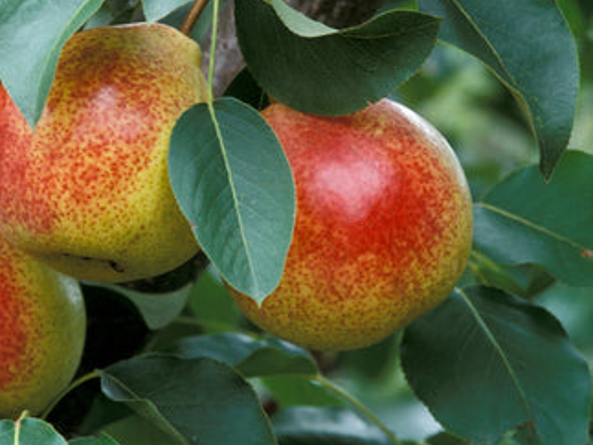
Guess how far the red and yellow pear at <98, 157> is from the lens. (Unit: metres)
0.466 m, roughly.
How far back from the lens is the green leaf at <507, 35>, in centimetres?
The camera is 48.6 cm from the green leaf at <507, 35>.
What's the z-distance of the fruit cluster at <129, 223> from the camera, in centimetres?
Roughly 47.2 cm from the viewpoint.
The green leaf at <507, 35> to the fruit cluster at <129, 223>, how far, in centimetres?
Estimated: 12.7 cm.
